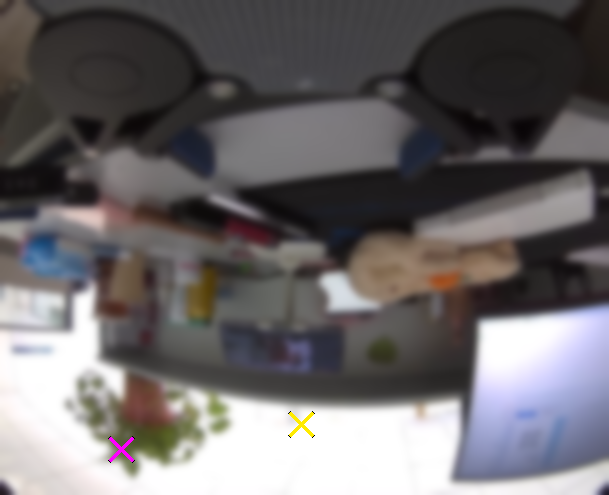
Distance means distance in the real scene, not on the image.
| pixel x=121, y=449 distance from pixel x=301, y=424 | 146 inches |
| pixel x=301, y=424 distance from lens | 136 inches |
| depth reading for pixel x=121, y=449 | 18 inches |
